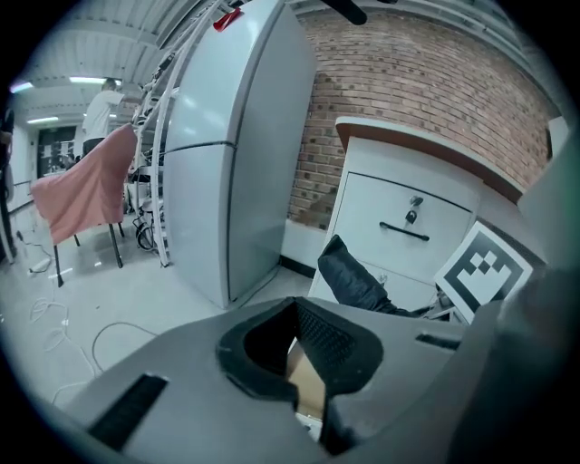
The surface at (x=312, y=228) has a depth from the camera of 35.3 inches.
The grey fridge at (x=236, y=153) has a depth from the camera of 14.5 inches.
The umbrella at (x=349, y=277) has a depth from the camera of 7.5 inches.
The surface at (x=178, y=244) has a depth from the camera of 22.8 inches.
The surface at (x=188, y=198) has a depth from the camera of 17.3 inches.
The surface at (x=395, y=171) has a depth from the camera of 8.9 inches.
